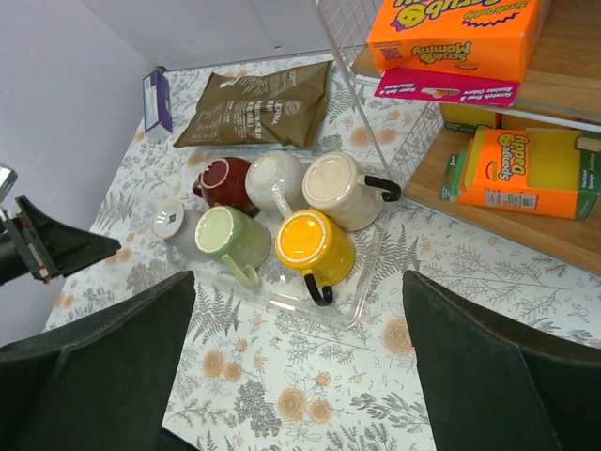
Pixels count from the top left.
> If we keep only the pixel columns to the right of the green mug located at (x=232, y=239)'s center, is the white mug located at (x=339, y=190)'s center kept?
yes
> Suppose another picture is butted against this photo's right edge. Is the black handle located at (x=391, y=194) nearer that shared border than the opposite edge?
yes
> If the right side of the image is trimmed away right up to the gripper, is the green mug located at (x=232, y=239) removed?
no
